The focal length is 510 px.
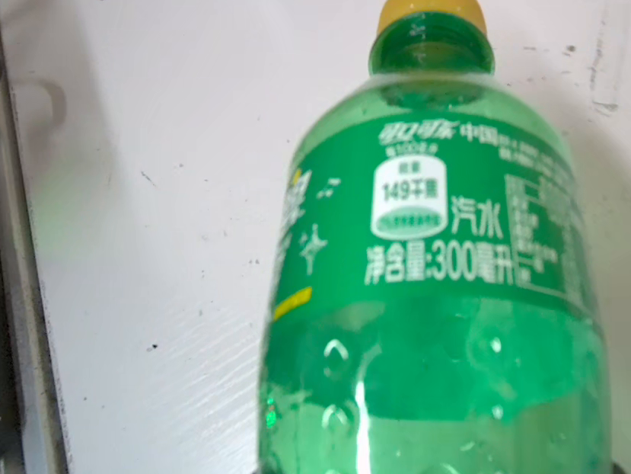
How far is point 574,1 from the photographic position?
0.230m

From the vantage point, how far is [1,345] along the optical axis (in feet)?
0.838

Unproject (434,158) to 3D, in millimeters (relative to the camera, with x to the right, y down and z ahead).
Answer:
(18, -11, 75)

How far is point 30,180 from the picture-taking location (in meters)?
0.301

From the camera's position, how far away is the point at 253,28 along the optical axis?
0.964ft

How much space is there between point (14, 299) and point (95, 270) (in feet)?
0.120

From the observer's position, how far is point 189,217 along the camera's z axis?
0.258m

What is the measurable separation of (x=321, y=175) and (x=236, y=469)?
6.04 inches

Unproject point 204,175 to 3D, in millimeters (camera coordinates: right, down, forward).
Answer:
(-50, -29, 265)

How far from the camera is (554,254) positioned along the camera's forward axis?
70mm

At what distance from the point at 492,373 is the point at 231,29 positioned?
0.277m

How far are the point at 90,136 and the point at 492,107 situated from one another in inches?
10.39

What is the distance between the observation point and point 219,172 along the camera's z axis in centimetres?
26.2

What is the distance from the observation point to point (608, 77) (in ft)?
0.685

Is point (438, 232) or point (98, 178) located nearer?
point (438, 232)

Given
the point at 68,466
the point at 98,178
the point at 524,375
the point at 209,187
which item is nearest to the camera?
the point at 524,375

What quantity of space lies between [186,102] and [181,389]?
0.139 meters

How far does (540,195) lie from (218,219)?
0.194 m

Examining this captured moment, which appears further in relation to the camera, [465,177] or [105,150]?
[105,150]

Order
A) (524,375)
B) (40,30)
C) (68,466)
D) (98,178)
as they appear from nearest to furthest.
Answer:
(524,375), (68,466), (98,178), (40,30)

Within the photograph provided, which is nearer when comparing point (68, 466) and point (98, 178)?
point (68, 466)

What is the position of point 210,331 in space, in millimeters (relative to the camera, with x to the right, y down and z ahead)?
(-40, 36, 232)

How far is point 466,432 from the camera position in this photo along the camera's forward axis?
6.0cm
